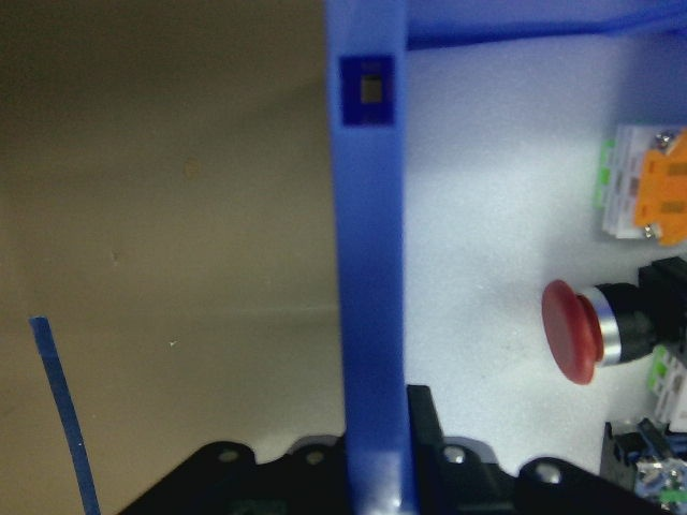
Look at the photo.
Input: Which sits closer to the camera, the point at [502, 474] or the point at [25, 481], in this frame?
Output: the point at [502, 474]
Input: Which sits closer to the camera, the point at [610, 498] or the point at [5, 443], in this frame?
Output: the point at [610, 498]
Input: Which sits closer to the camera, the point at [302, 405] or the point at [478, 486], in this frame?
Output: the point at [478, 486]
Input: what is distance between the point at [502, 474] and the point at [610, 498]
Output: about 0.021m
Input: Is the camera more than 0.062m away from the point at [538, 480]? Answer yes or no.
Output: yes
